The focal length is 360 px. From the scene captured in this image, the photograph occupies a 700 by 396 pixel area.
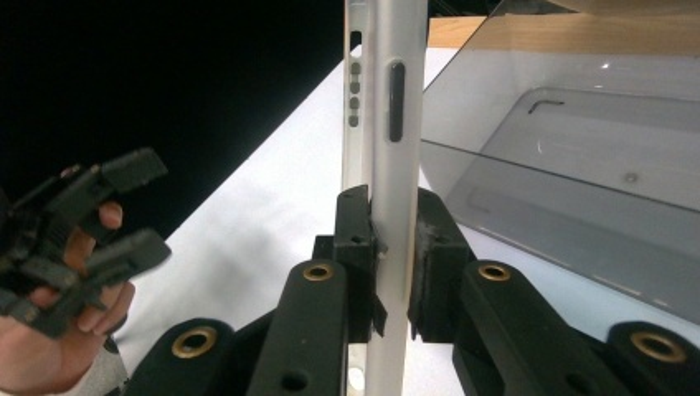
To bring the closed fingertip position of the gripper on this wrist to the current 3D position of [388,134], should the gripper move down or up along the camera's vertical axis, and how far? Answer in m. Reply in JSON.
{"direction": "up", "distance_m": 0.022}

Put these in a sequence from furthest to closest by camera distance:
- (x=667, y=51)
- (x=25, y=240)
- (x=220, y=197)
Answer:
(x=220, y=197) → (x=667, y=51) → (x=25, y=240)

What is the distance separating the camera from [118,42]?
0.713m

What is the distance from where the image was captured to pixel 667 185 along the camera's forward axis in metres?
0.236

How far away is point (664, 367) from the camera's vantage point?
5.2cm

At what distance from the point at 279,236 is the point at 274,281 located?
0.051m

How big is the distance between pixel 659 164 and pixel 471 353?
0.263 m

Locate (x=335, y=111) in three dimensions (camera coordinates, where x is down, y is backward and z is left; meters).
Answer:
(-0.114, -0.468, 0.016)

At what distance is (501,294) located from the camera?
0.065 meters

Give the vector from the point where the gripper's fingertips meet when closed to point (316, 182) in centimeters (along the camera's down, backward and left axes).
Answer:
(-2.6, -28.6, 4.5)

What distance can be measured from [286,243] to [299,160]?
117mm

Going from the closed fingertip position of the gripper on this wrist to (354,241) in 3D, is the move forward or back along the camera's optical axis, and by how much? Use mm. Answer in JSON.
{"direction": "back", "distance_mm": 33}

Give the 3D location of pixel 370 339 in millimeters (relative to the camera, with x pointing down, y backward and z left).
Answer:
(32, -83, -5)

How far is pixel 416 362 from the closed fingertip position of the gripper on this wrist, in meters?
0.168

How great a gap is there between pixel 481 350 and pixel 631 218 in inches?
5.27

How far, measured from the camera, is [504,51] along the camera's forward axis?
29.4 cm

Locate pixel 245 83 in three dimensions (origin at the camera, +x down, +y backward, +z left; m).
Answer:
(-0.293, -0.907, 0.262)

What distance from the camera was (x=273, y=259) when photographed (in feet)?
1.173

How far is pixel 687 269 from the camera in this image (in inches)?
6.36

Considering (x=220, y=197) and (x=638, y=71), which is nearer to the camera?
(x=638, y=71)

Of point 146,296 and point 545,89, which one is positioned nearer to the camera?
point 545,89

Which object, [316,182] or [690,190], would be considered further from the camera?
[316,182]

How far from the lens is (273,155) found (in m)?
0.470

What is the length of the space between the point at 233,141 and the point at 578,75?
31.69 inches

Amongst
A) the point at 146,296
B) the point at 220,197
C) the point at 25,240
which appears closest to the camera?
the point at 25,240

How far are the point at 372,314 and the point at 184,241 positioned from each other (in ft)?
1.372

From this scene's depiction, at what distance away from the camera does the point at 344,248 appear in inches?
3.02
